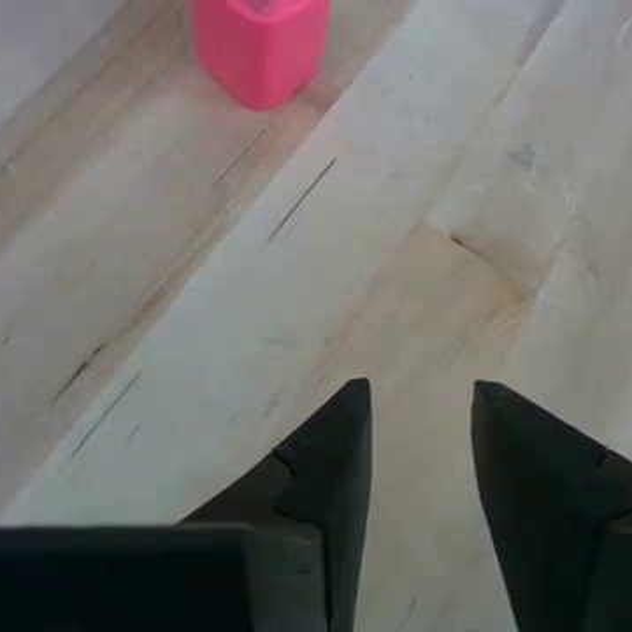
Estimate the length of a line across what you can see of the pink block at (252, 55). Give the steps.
Actual span: about 3.9 cm
Edge pixels: (197, 55), (322, 55)
Span in pixels = 322 - 197 = 125 px
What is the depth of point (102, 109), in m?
0.173
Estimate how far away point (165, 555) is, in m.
0.034
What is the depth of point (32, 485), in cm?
13.8
